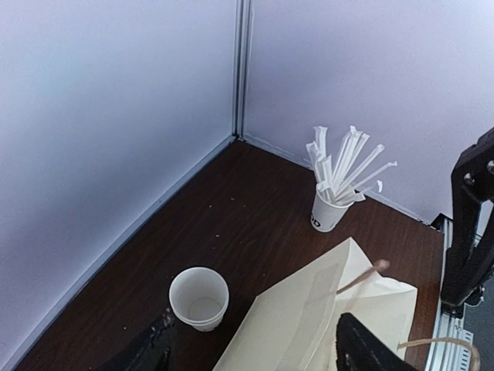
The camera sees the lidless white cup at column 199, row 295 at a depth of 43.7 cm.
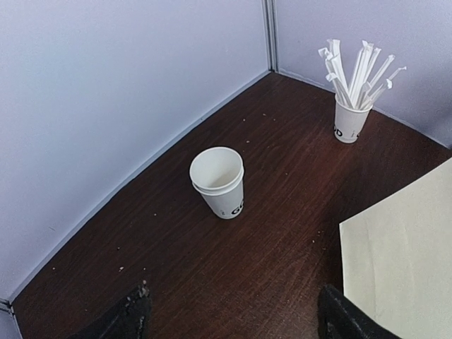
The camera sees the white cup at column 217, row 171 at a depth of 41.8 cm.
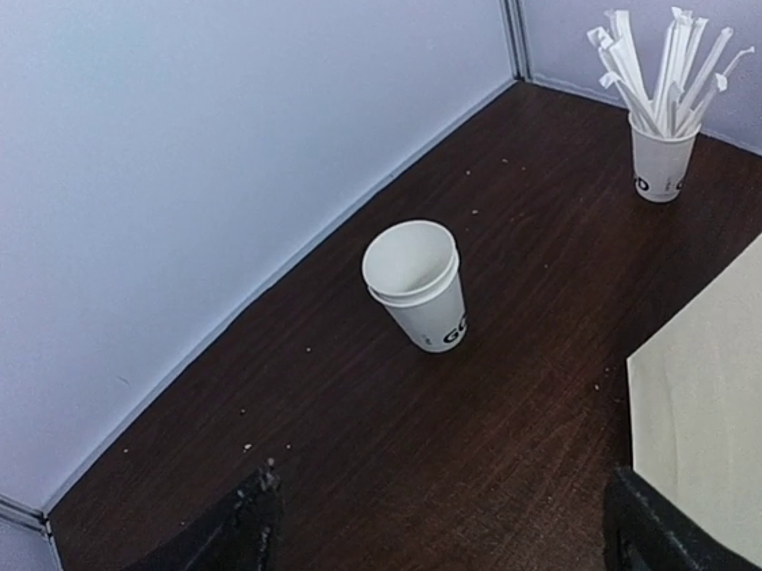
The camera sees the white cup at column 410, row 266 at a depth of 44.6 cm.
